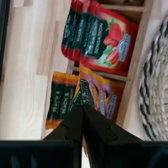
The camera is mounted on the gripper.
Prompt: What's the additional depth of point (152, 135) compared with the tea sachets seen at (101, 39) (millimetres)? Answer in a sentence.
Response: Depth-wise, point (152, 135) exceeds the tea sachets seen at (101, 39) by 41 mm.

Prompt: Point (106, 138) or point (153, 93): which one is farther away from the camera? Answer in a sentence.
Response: Of point (106, 138) and point (153, 93), the one sitting further away is point (153, 93).

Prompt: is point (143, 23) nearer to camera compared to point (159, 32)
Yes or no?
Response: yes

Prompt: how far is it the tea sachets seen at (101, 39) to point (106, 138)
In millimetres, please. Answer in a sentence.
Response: The tea sachets seen at (101, 39) and point (106, 138) sit about 125 mm from each other.

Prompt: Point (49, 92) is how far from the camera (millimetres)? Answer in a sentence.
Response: The distance from the camera to point (49, 92) is 242 mm.

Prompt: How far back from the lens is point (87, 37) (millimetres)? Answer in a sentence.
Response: The camera sees point (87, 37) at a depth of 161 mm.

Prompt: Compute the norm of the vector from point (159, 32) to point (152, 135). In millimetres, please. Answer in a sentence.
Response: Measured in 3D, the distance from point (159, 32) to point (152, 135) is 136 mm.

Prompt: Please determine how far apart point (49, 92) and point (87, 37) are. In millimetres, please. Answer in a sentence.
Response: Point (87, 37) lies at a distance from point (49, 92) of about 119 mm.

